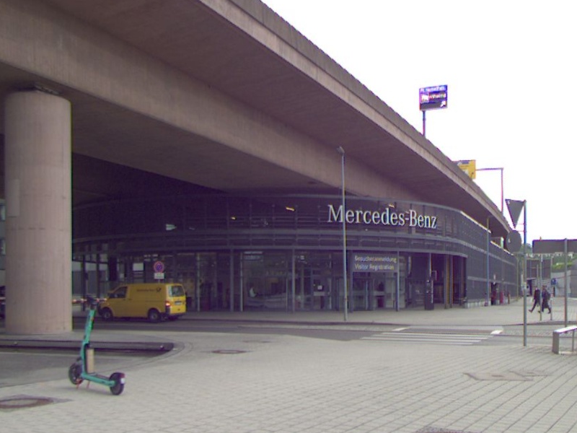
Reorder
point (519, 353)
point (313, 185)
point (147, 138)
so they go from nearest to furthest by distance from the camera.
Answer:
point (519, 353) → point (147, 138) → point (313, 185)

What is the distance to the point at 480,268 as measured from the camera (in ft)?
207

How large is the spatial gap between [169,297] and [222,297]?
16.7 meters

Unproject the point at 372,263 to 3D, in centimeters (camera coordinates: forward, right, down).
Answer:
(4737, 563, 301)

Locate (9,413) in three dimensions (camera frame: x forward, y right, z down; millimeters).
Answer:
(7649, -2979, 2038)

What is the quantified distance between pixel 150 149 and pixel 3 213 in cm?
1157

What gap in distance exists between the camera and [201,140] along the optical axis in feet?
106

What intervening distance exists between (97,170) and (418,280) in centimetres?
2650

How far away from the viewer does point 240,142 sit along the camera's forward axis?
33.9m

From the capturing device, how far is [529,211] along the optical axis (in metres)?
18.5

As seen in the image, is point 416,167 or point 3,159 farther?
point 416,167

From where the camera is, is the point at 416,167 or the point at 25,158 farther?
the point at 416,167

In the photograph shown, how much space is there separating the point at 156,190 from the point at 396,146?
18194 mm

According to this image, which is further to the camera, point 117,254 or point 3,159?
point 117,254

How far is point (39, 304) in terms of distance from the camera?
2235 cm

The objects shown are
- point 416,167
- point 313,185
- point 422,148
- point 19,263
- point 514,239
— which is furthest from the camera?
point 416,167

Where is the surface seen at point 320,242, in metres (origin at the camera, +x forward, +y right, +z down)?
(48.74, 2.24, 1.73)

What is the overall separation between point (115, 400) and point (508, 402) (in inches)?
191

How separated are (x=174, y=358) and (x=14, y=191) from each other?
11.4 meters

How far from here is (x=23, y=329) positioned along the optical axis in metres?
22.2

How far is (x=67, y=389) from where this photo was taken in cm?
945

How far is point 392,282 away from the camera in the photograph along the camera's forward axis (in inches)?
2085

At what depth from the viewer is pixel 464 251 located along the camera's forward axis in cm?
5428
